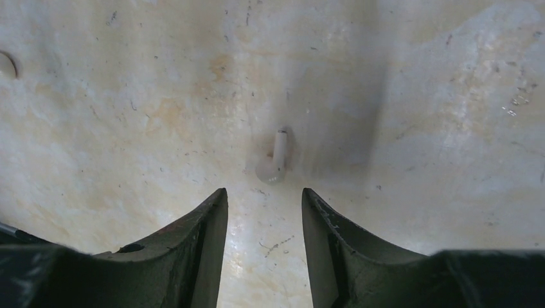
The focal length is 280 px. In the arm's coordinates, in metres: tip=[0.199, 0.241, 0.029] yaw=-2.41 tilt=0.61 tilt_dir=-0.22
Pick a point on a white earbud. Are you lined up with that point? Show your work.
White earbud: at (271, 165)
Going straight down, the gripper lands at: (276, 180)
Error right in the picture ≈ -0.004 m
Error up in the picture ≈ 0.009 m
Picture right, in the arm's axes = (cos(yaw), sin(yaw)) = (cos(-2.41), sin(-2.41)) = (-0.744, -0.668)
Picture up, in the arm's axes = (-sin(yaw), cos(yaw)) = (0.668, -0.744)
Move = error right * picture right + error up * picture up = -0.004 * (-0.744, -0.668) + 0.009 * (0.668, -0.744) = (0.009, -0.004) m
Target = tip + move = (0.199, 0.241) + (0.009, -0.004) = (0.208, 0.237) m
Distance to move = sqrt(0.009^2 + (-0.004)^2) = 0.010 m
Lined up (within 0.02 m)? 0.010 < 0.02, so yes
